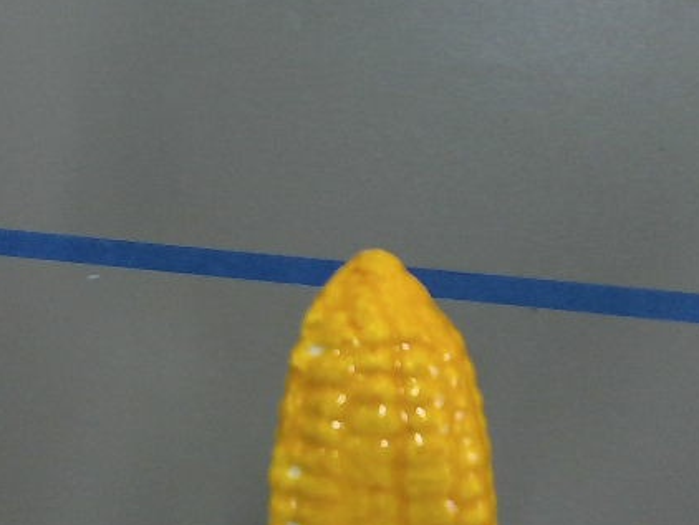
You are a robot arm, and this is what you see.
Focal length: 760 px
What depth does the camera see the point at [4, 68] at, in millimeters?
Around 288 mm.
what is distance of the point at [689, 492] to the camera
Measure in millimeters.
That's 268 mm.
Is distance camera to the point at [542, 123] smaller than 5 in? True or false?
false
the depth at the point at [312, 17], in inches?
11.0 in, roughly.
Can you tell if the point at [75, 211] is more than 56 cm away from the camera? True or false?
false
